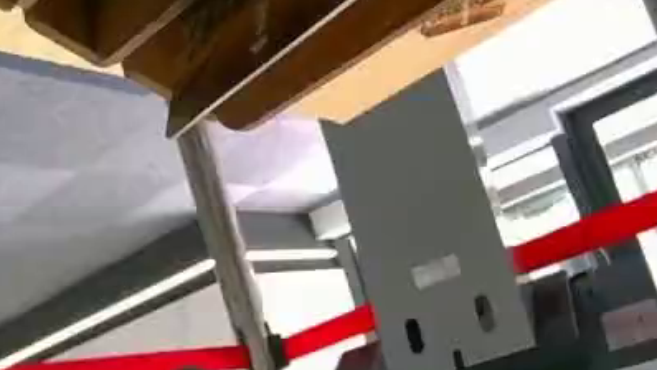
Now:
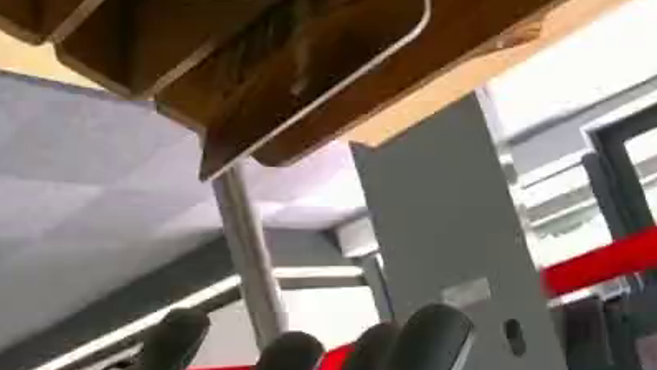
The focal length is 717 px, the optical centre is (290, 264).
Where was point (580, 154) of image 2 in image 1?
[549, 135]
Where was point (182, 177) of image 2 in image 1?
[152, 161]
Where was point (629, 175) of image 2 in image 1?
[597, 156]
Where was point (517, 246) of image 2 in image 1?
[486, 223]
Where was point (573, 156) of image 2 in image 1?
[543, 137]
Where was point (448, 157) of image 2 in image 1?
[418, 136]
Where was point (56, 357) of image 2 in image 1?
[31, 344]
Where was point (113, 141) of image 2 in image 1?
[83, 124]
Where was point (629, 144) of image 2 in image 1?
[597, 125]
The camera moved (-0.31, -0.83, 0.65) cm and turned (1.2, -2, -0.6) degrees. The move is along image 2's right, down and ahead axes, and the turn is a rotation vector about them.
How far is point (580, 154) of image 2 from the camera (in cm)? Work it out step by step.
Same point in image 1: (549, 135)
Lens distortion: small
Without the rotation = (549, 135) rotated by (-1.2, 2, 0.6) degrees = (578, 152)
Parallax in x = 578 - 580 = -2 px, too small to triangulate
Depth by eye: about 321.8 cm
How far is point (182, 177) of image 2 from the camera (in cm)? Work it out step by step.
Same point in image 1: (152, 161)
Lens distortion: small
Without the rotation = (152, 161) rotated by (-1.2, 2, 0.6) degrees = (179, 176)
Parallax in x = 179 - 182 = -3 px, too small to triangulate
Depth by eye: about 258.4 cm
